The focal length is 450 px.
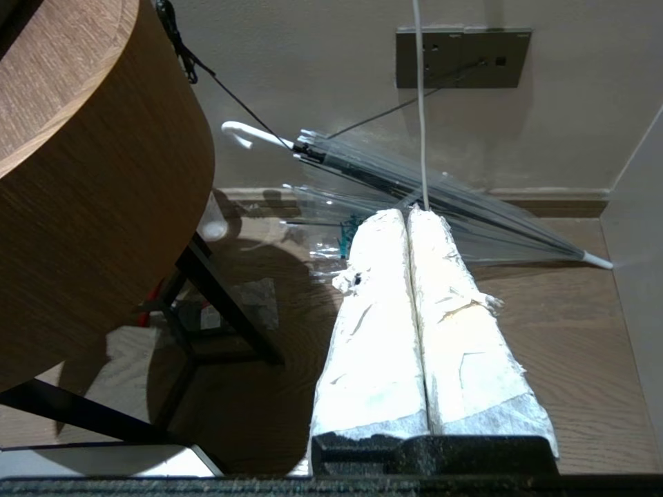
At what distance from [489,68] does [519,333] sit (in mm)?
430

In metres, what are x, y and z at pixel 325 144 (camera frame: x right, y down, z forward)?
(-0.007, -0.165, 0.715)

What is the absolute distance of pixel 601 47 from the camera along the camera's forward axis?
556mm

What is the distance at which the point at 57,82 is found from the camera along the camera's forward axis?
29.3 centimetres

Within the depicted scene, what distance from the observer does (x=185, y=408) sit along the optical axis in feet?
2.53

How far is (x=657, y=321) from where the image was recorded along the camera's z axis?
0.62 metres

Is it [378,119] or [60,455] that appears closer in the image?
[60,455]

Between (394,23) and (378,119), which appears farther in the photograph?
(378,119)

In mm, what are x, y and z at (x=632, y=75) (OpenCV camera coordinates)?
(420, -242, 586)

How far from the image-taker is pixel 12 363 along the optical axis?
32.5 cm

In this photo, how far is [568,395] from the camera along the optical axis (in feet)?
2.21

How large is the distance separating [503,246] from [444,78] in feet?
1.03

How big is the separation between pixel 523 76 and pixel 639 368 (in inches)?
19.32

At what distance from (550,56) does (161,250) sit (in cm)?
54.5

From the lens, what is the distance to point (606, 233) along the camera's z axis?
31.59 inches

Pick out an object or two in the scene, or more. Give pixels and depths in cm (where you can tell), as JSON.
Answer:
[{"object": "wood floor", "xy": [565, 346], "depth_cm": 71.3}, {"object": "clear folded umbrella", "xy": [434, 199]}, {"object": "white cable", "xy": [420, 103]}, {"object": "dark socket plate", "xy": [463, 58], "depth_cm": 59.4}]

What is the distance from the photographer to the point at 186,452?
48.8 centimetres

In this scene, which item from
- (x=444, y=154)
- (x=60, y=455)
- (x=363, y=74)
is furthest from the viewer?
(x=444, y=154)
